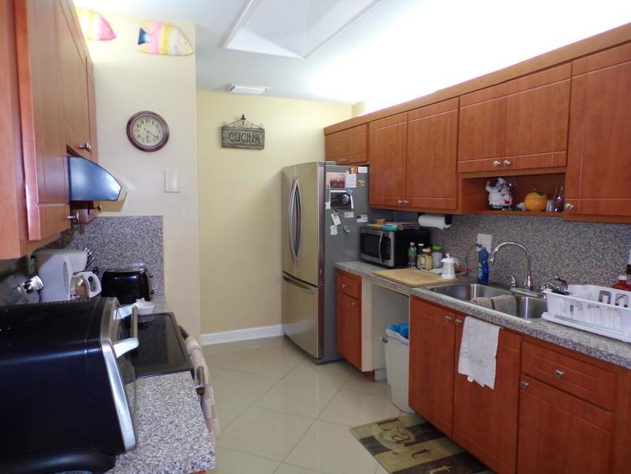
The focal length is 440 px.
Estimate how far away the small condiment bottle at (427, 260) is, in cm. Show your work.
Endpoints: (427, 247), (428, 270)
Actual size ≈ 18.3 cm
Apparent size = √((428 − 427)² + (270 − 247)²) = 23 px
Depth = focal length × actual size ÷ apparent size = 440 × 18.3 ÷ 23 = 350.1 cm
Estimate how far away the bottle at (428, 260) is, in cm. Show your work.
Endpoints: (427, 247), (429, 270)
Actual size ≈ 18.5 cm
Apparent size = √((429 − 427)² + (270 − 247)²) = 23 px
Depth = focal length × actual size ÷ apparent size = 440 × 18.5 ÷ 23 = 353.9 cm
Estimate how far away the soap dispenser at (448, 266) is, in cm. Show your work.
Endpoints: (448, 253), (448, 279)
Actual size ≈ 18.2 cm
Apparent size = 279 − 253 = 26 px
Depth = focal length × actual size ÷ apparent size = 440 × 18.2 ÷ 26 = 308.0 cm
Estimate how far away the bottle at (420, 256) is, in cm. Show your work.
Endpoints: (421, 243), (420, 269)
Actual size ≈ 20.7 cm
Apparent size = √((421 − 420)² + (269 − 243)²) = 26 px
Depth = focal length × actual size ÷ apparent size = 440 × 20.7 ÷ 26 = 350.3 cm
